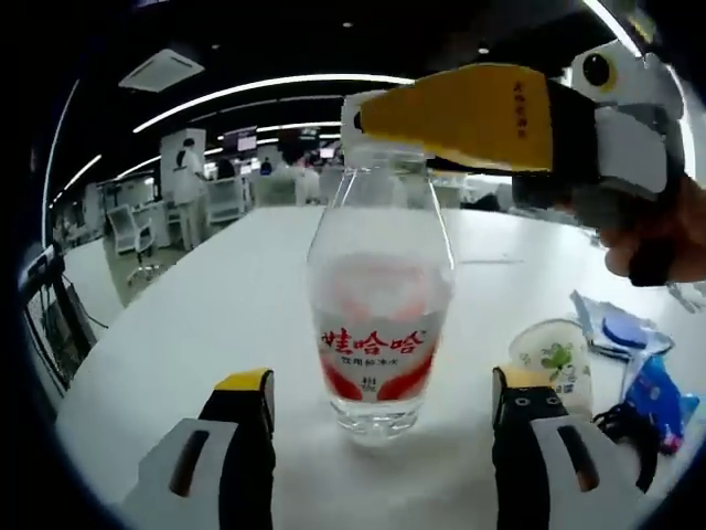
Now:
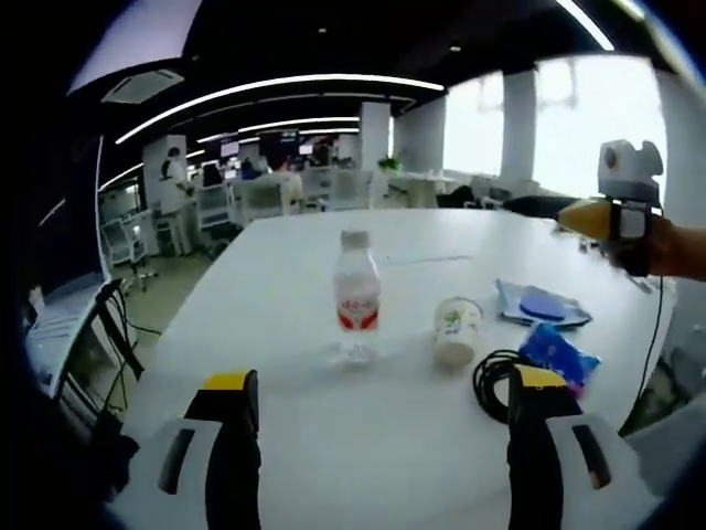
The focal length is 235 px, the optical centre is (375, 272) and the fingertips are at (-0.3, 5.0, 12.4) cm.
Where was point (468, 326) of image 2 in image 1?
[583, 370]
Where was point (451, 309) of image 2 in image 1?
[552, 340]
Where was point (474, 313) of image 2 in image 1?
[583, 346]
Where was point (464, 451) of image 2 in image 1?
out of view
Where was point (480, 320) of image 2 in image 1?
[589, 359]
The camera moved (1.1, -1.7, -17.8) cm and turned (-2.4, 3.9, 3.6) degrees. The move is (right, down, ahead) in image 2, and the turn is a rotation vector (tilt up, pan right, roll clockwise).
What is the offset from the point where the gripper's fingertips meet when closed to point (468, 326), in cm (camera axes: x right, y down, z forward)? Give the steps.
Match in image 1: (583, 370)
Lens distortion: too large to triangulate
Depth by eye: about 28.1 cm
Right of the camera: about 12.0 cm
Down from the camera: about 7.0 cm
From the fingertips = (right, down, depth) - fingertips = (12.0, 7.0, 28.1) - (-0.3, 5.0, 12.4) = (12.3, 2.0, 15.7) cm
Would closing now pinch that exact spot? no
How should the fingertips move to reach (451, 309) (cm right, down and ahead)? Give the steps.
Match in image 1: (552, 340)
Lens distortion: too large to triangulate
Depth by eye: about 30.9 cm
Right of the camera: about 10.5 cm
Down from the camera: about 5.1 cm
From the fingertips = (right, down, depth) - fingertips = (10.5, 5.1, 30.9) - (-0.3, 5.0, 12.4) = (10.8, 0.1, 18.5) cm
Would closing now pinch that exact spot? no
